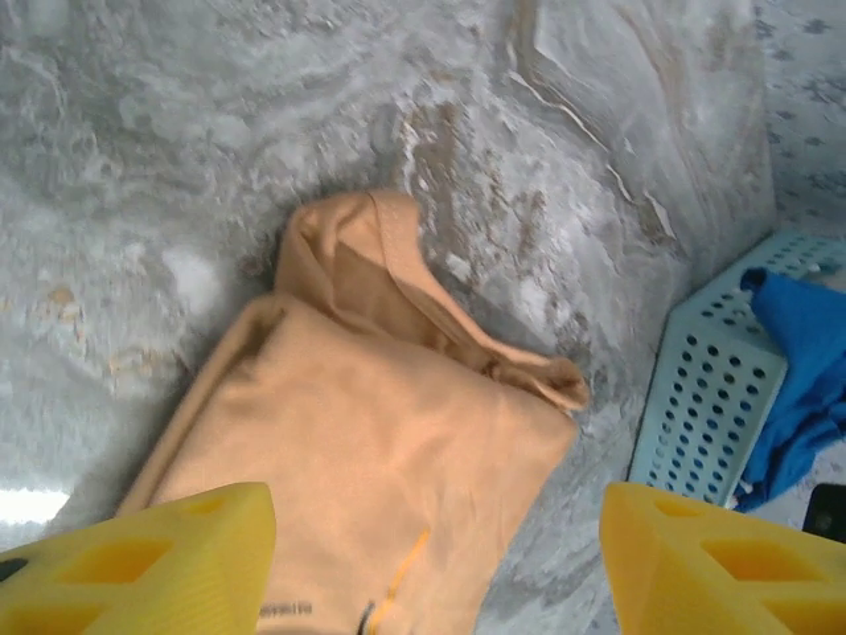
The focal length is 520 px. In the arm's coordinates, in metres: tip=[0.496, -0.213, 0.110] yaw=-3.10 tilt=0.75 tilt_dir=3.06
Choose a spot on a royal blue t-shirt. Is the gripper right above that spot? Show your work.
Royal blue t-shirt: pixel (793, 357)
Where the gripper would land: (262, 356)
Offset right in the picture: about 0.293 m
Offset up in the picture: about -0.102 m
Picture right, in the arm's axes = (cos(yaw), sin(yaw)) = (cos(-3.10), sin(-3.10)) = (-0.999, -0.042)
Picture up, in the arm's axes = (-sin(yaw), cos(yaw)) = (0.042, -0.999)
Move = offset right * picture right + offset up * picture up = 0.293 * (-0.999, -0.042) + (-0.102) * (0.042, -0.999) = (-0.297, 0.090) m
Target = tip + move = (0.496, -0.213) + (-0.297, 0.090) = (0.199, -0.123) m
Length of the move = sqrt((-0.297)^2 + 0.090^2) = 0.310 m
Lined up (within 0.02 m)? 0.310 >= 0.02, so no
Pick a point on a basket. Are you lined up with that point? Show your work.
Basket: pixel (699, 397)
Where the gripper would land: (262, 356)
Offset right in the picture: about 0.307 m
Offset up in the picture: about -0.169 m
Picture right, in the arm's axes = (cos(yaw), sin(yaw)) = (cos(-3.10), sin(-3.10)) = (-0.999, -0.042)
Picture up, in the arm's axes = (-sin(yaw), cos(yaw)) = (0.042, -0.999)
Move = offset right * picture right + offset up * picture up = 0.307 * (-0.999, -0.042) + (-0.169) * (0.042, -0.999) = (-0.314, 0.156) m
Target = tip + move = (0.496, -0.213) + (-0.314, 0.156) = (0.182, -0.057) m
Length of the move = sqrt((-0.314)^2 + 0.156^2) = 0.351 m
Lined up (within 0.02 m)? 0.351 >= 0.02, so no
